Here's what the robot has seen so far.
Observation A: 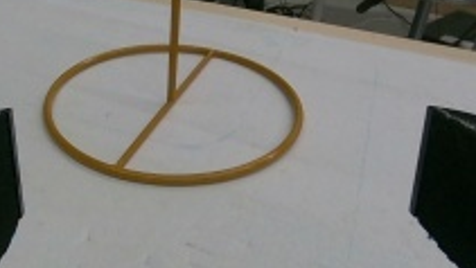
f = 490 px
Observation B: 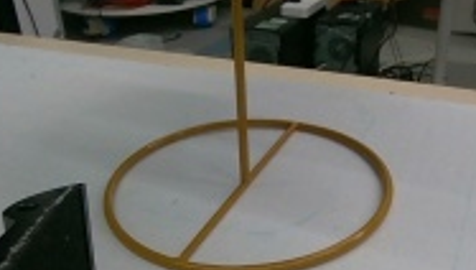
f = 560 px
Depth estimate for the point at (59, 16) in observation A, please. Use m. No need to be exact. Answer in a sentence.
Looking through the camera, the point at (59, 16) in observation A is about 0.41 m away.
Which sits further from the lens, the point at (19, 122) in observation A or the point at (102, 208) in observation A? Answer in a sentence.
In terms of distance to the camera, between the point at (102, 208) in observation A and the point at (19, 122) in observation A the larger belongs to the point at (19, 122) in observation A.
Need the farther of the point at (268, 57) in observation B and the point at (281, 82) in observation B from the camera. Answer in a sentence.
Between the point at (268, 57) in observation B and the point at (281, 82) in observation B, the greater distance from the camera belongs to the point at (268, 57) in observation B.
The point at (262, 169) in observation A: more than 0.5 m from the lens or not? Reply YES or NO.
NO
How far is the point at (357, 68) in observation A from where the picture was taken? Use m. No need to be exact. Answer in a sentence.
The camera is separated from the point at (357, 68) in observation A by 0.38 m.
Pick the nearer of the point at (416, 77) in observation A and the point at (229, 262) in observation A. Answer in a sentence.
For the point at (416, 77) in observation A versus the point at (229, 262) in observation A, closer to the camera is the point at (229, 262) in observation A.
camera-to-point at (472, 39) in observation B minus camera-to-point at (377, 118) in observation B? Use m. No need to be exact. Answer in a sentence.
Taking the point at (377, 118) in observation B as the reference, the point at (472, 39) in observation B is farther away by 2.23 m.
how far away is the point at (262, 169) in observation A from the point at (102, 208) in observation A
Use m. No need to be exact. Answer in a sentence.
A straight line from the point at (102, 208) in observation A to the point at (262, 169) in observation A would be 0.09 m long.
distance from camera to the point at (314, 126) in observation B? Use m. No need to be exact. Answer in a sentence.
The point at (314, 126) in observation B lies at roughly 0.37 m from the camera.
